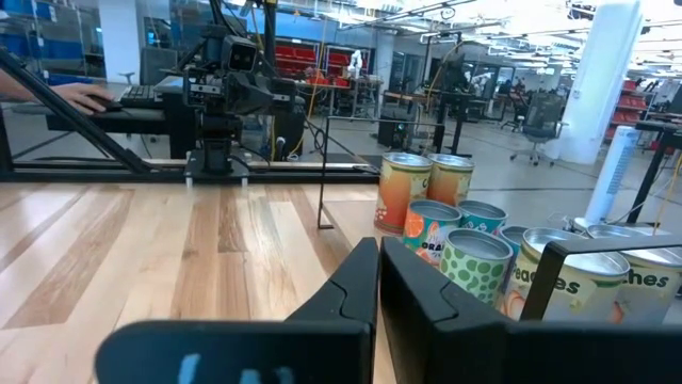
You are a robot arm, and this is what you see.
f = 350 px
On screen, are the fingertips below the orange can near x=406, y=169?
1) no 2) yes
2) yes

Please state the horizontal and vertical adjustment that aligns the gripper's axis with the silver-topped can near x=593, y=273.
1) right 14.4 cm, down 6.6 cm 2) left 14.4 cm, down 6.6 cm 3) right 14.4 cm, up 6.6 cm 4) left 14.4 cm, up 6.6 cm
1) right 14.4 cm, down 6.6 cm

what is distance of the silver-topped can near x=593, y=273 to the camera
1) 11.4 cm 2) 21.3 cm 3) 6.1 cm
2) 21.3 cm

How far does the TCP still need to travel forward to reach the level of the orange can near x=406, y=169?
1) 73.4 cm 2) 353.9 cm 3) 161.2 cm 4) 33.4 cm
4) 33.4 cm

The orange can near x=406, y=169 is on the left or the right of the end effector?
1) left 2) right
2) right

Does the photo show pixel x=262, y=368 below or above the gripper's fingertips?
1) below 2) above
1) below

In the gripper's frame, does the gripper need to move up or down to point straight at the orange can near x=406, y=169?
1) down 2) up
1) down

